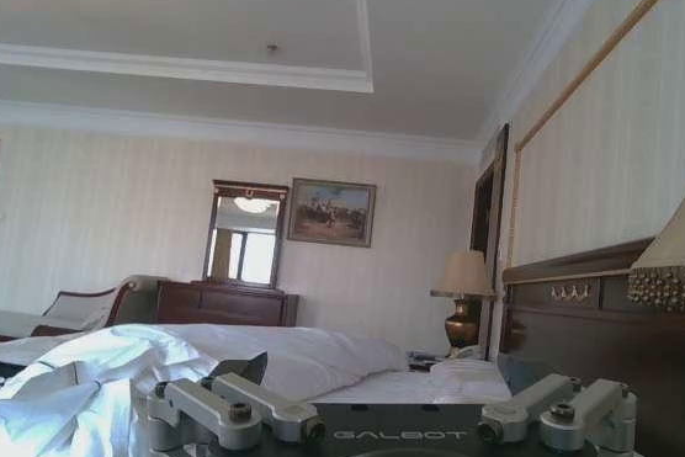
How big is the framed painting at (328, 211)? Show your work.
Physical size ≈ 76.9 cm
Endpoints: (290, 208), (372, 216)
Size in pixels = √((372 − 290)² + (216 − 208)²) = 82 px
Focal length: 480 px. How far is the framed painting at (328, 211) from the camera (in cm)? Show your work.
Depth = focal length × physical size ÷ size in pixels = 480 × 76.9 ÷ 82 = 450.1 cm
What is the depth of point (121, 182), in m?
4.62
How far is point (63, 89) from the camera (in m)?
4.20
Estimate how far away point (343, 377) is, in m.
1.89
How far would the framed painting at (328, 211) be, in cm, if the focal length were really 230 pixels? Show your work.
Depth = focal length × physical size ÷ size in pixels = 230 × 76.9 ÷ 82 = 215.7 cm
